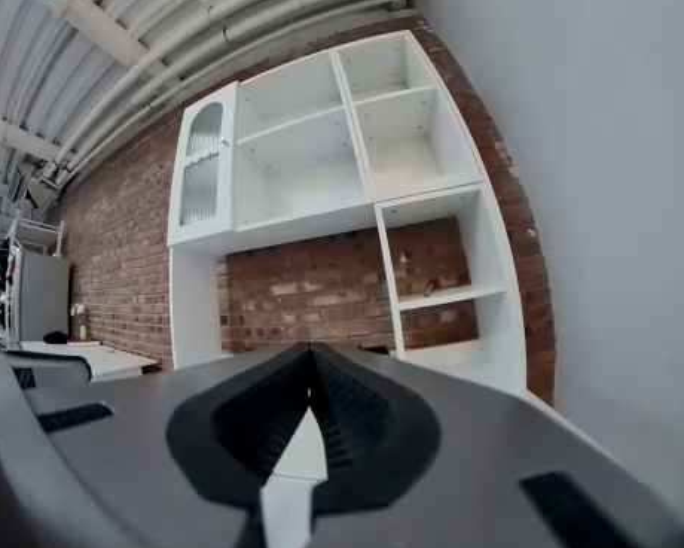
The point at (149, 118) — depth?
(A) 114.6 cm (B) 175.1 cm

A

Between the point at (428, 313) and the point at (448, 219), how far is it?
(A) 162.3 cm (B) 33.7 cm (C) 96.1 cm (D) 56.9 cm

B

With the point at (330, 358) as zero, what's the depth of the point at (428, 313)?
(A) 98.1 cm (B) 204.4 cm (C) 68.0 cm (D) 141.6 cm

C

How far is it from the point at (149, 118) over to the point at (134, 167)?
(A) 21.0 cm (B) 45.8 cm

B

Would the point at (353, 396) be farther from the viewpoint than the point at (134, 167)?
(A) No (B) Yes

A

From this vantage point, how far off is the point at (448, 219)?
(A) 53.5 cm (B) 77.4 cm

B

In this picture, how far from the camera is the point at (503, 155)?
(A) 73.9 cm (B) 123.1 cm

A

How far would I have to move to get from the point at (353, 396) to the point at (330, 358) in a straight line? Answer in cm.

2.0 cm.

